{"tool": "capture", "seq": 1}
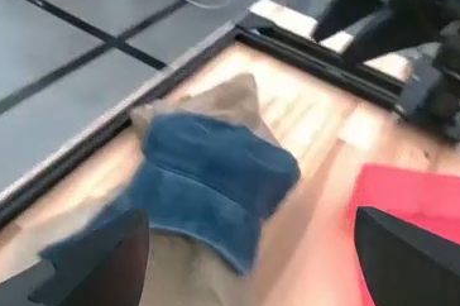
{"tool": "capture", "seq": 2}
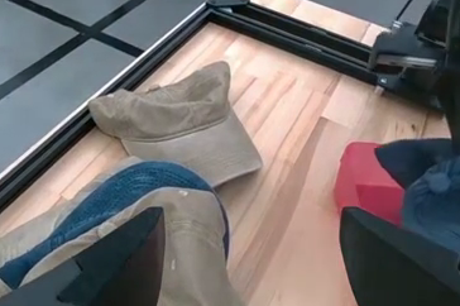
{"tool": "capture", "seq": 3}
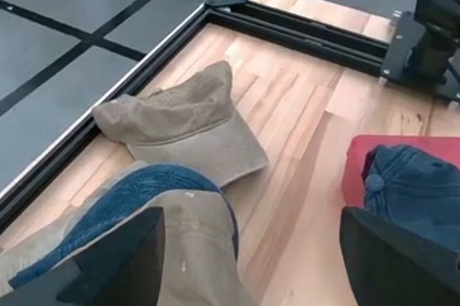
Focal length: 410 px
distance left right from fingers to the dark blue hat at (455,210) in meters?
Right 0.214 m.

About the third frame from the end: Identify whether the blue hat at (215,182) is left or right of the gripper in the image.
Left.

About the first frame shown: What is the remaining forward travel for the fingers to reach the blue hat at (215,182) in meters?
About 0.277 m.

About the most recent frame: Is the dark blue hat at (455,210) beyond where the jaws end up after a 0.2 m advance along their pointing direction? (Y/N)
Y.

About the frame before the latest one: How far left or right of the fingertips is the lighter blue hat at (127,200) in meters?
Left 0.098 m.

